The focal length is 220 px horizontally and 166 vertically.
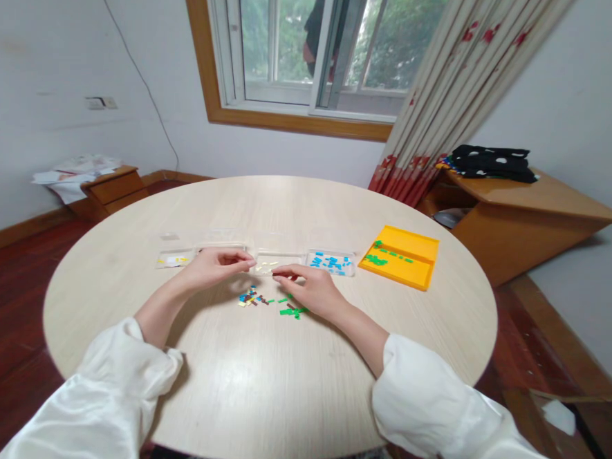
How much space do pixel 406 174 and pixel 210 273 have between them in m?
1.740

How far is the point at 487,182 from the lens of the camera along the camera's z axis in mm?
1305

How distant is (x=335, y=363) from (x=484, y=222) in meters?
1.177

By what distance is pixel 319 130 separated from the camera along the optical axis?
5.315 feet

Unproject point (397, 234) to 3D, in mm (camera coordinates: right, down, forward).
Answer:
(215, 18, 552)

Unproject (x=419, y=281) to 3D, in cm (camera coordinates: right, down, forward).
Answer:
(20.8, 13.0, 42.2)

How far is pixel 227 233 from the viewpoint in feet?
1.581

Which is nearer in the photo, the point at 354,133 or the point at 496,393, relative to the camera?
the point at 496,393

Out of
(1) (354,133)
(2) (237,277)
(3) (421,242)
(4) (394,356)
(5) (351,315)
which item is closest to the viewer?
(4) (394,356)

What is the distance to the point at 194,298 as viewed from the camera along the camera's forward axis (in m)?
0.331

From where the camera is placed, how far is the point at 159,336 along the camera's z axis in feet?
0.758

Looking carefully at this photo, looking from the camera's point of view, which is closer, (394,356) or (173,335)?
(394,356)

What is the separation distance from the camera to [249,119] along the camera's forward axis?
5.373ft

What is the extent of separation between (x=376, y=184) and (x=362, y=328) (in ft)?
5.452

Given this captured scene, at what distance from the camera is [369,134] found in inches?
65.28

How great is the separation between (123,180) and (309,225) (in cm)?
161.0

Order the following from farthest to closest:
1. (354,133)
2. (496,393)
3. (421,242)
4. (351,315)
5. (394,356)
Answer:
(354,133), (496,393), (421,242), (351,315), (394,356)

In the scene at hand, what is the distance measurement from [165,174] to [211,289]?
2600 millimetres

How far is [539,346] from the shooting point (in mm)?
1107

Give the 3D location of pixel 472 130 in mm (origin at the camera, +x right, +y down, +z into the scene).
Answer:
(1003, -797, 1492)

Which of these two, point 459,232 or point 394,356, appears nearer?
point 394,356

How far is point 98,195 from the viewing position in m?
1.286

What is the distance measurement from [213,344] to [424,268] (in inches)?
16.18
